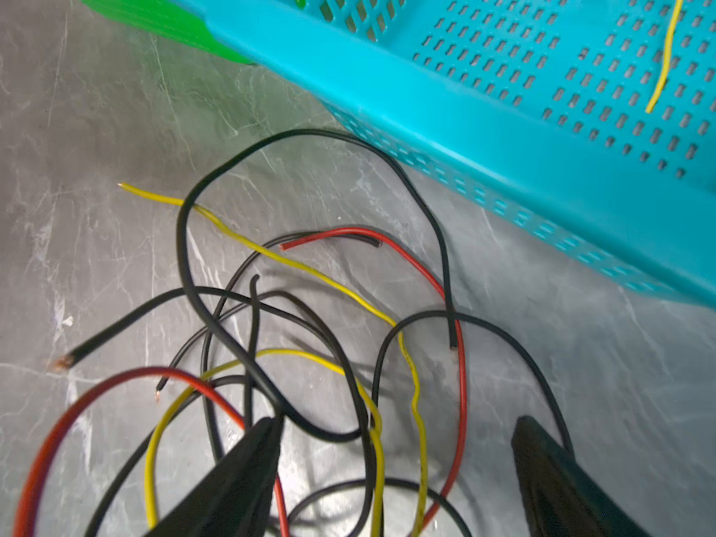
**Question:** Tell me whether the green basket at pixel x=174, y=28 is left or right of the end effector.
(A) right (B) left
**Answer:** B

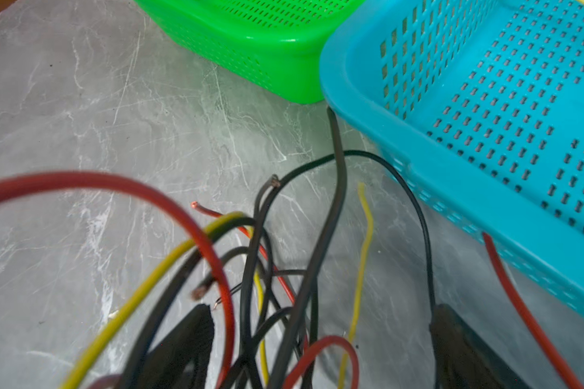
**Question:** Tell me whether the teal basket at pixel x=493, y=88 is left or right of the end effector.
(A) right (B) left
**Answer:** A

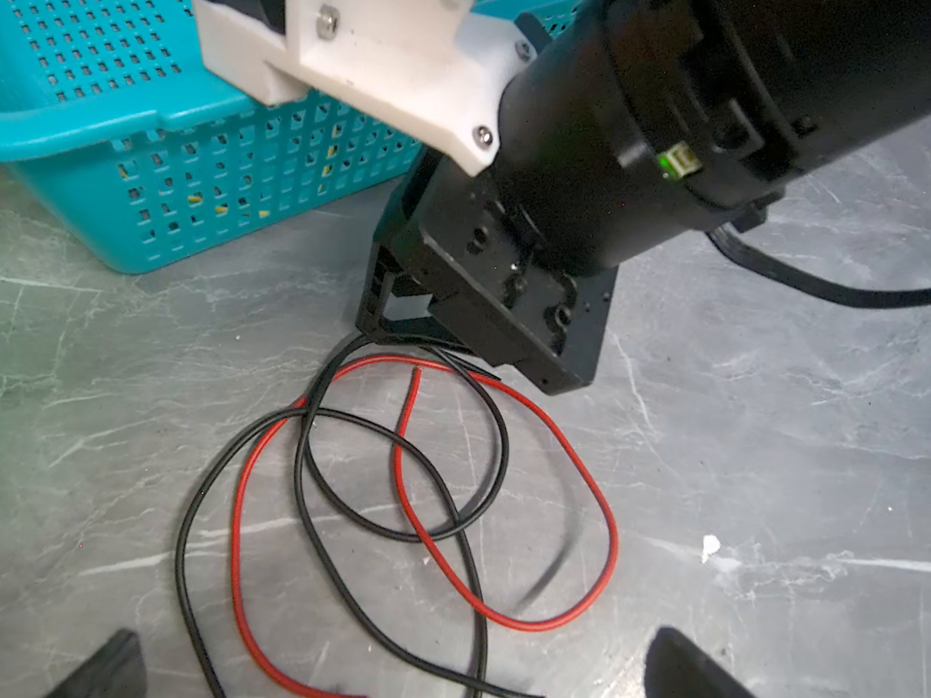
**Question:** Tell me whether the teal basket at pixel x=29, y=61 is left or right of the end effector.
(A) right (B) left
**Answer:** B

